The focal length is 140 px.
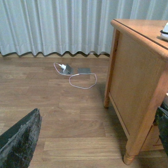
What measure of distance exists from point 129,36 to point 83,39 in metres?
1.240

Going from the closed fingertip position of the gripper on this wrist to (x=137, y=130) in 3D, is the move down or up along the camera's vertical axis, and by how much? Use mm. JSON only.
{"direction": "down", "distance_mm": 140}

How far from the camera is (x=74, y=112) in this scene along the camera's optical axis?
895 mm

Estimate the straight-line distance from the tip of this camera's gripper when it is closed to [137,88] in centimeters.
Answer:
40.7

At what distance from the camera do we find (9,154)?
0.216 ft

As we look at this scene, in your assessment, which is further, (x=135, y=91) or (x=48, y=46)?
(x=48, y=46)

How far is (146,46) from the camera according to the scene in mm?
363

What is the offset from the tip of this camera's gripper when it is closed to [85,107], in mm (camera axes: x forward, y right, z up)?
(835, 4, -133)

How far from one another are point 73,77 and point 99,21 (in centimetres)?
72.1

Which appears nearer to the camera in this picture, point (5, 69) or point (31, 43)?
point (5, 69)

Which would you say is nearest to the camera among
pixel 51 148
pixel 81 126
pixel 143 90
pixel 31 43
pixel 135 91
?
pixel 143 90

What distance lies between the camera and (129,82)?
539mm

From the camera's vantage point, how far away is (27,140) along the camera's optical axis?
0.081 m

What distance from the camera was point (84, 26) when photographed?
1555 mm

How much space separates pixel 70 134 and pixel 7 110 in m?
0.454

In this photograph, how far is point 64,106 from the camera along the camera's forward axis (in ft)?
3.065

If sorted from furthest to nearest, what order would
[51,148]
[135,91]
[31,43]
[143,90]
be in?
1. [31,43]
2. [51,148]
3. [135,91]
4. [143,90]

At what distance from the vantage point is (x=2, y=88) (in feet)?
3.608

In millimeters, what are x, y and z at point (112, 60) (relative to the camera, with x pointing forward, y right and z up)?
(723, 147, 121)

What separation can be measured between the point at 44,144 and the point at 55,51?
1216mm

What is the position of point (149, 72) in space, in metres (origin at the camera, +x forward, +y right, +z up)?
(0.390, 0.181, 0.032)

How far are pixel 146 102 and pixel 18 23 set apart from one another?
1538 millimetres

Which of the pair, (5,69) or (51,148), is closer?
(51,148)

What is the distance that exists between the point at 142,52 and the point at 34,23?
4.528ft

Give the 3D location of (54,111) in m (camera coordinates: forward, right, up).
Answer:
(0.897, -0.191, -0.177)

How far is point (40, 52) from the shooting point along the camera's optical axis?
1.690m

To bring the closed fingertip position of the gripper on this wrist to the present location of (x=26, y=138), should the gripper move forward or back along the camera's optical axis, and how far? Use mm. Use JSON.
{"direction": "back", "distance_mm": 21}
